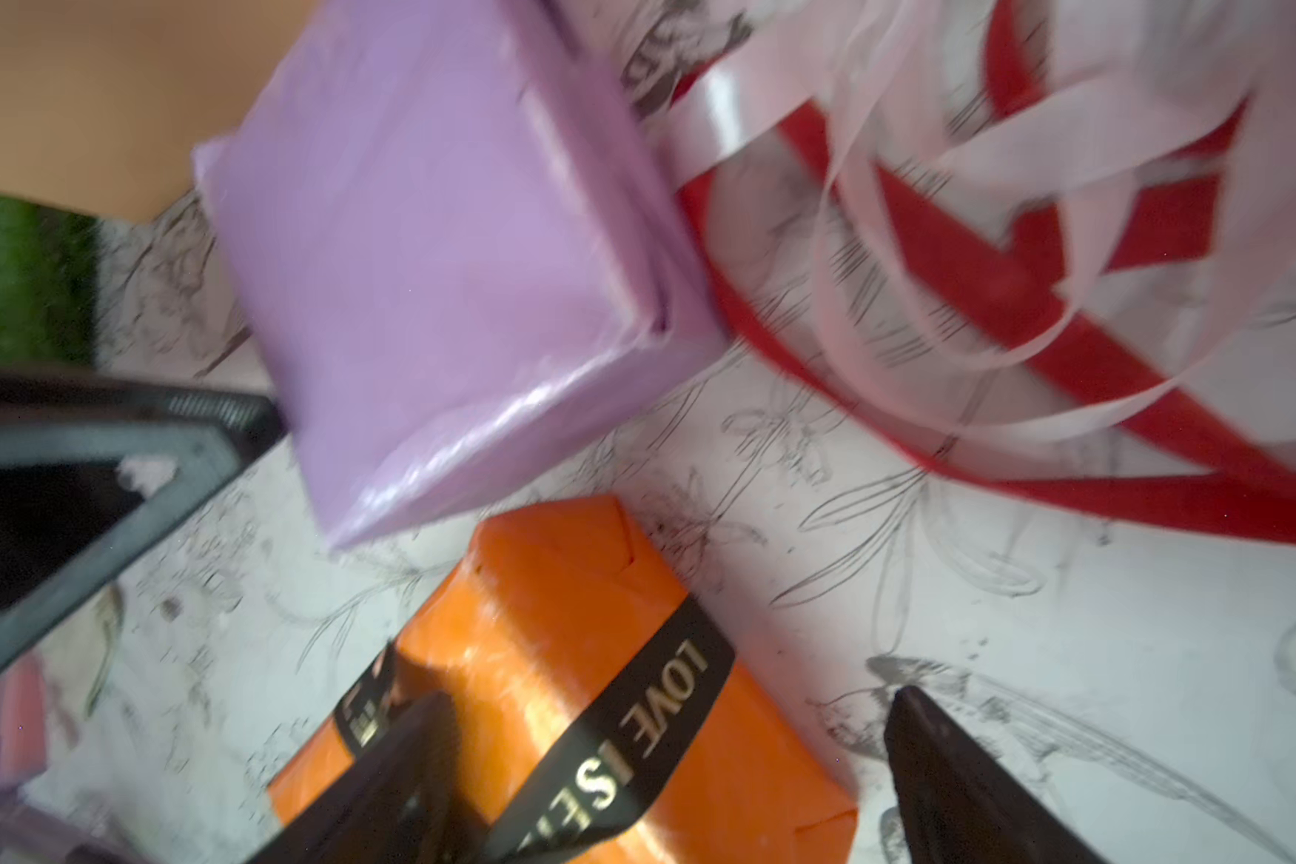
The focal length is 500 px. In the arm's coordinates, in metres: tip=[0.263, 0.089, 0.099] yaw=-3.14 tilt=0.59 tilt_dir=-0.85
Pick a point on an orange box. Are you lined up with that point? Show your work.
Orange box: pixel (559, 605)
Where the gripper would land: (775, 579)
Offset right in the image ~ -0.045 m
Offset up in the image ~ 0.006 m (measured in the arm's xy plane; from this camera angle, the point appears below the landing spot)
Image right, in the arm's axes = (cos(yaw), sin(yaw)) = (cos(-3.14), sin(-3.14)) = (-1.000, -0.002)
Image up, in the arm's axes = (-sin(yaw), cos(yaw)) = (0.002, -1.000)
Move = offset right * image right + offset up * image up = -0.045 * (-1.000, -0.002) + 0.006 * (0.002, -1.000) = (0.045, -0.006) m
Goal = tip + move = (0.263, 0.089) + (0.045, -0.006) = (0.308, 0.083) m
Length of the move = sqrt(0.045**2 + (-0.006)**2) = 0.045 m
Lined up (within 0.02 m)? 0.045 >= 0.02, so no
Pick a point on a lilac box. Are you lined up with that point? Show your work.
Lilac box: pixel (456, 242)
Where the gripper would land: (775, 579)
Offset right in the image ~ -0.066 m
Offset up in the image ~ 0.095 m
Image right, in the arm's axes = (cos(yaw), sin(yaw)) = (cos(-3.14), sin(-3.14)) = (-1.000, -0.002)
Image up, in the arm's axes = (-sin(yaw), cos(yaw)) = (0.002, -1.000)
Move = offset right * image right + offset up * image up = -0.066 * (-1.000, -0.002) + 0.095 * (0.002, -1.000) = (0.066, -0.095) m
Goal = tip + move = (0.263, 0.089) + (0.066, -0.095) = (0.329, -0.006) m
Length of the move = sqrt(0.066**2 + (-0.095)**2) = 0.116 m
Lined up (within 0.02 m)? 0.116 >= 0.02, so no
